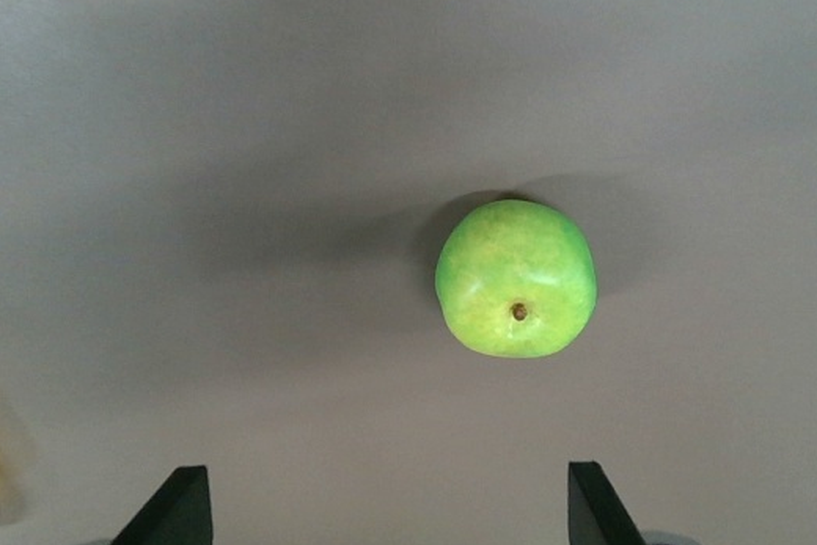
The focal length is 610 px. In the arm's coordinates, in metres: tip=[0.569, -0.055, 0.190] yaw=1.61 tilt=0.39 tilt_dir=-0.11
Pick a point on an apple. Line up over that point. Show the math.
Apple: pixel (514, 267)
Where the gripper would land: (425, 191)
Offset right in the picture: about 0.045 m
Offset up in the picture: about -0.013 m
Picture right, in the arm's axes = (cos(yaw), sin(yaw)) = (cos(1.61), sin(1.61)) = (-0.039, 0.999)
Picture up, in the arm's axes = (-sin(yaw), cos(yaw)) = (-0.999, -0.039)
Move = offset right * picture right + offset up * picture up = 0.045 * (-0.039, 0.999) + (-0.013) * (-0.999, -0.039) = (0.011, 0.045) m
Target = tip + move = (0.569, -0.055) + (0.011, 0.045) = (0.580, -0.010) m
Length of the move = sqrt(0.011^2 + 0.045^2) = 0.046 m
Lined up before the move (within 0.02 m)? 0.046 >= 0.02, so no
